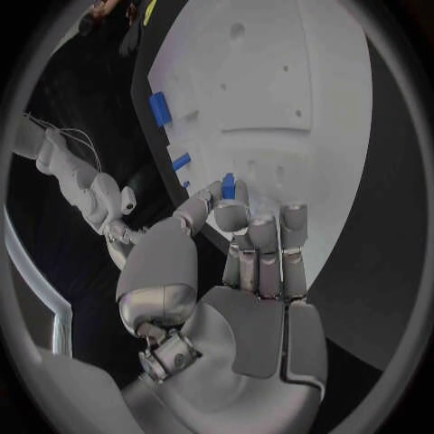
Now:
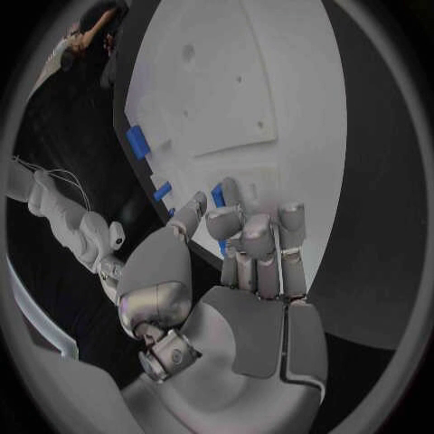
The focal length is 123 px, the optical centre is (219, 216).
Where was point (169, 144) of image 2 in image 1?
[195, 115]
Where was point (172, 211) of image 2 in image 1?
[186, 185]
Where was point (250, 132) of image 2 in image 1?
[287, 118]
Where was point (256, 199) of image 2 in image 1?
[280, 182]
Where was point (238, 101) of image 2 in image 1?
[280, 87]
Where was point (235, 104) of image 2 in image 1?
[276, 88]
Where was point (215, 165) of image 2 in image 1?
[244, 143]
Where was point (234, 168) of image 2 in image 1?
[264, 149]
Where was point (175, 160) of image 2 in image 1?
[200, 132]
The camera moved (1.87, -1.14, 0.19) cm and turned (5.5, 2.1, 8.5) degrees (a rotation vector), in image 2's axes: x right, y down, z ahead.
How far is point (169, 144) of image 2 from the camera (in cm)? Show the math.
Same point in image 1: (195, 115)
Lens distortion: too large to triangulate
Depth by eye ≈ 17.1 cm
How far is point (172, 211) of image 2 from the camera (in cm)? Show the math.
Same point in image 1: (186, 185)
Lens distortion: too large to triangulate
Depth by eye ≈ 28.3 cm
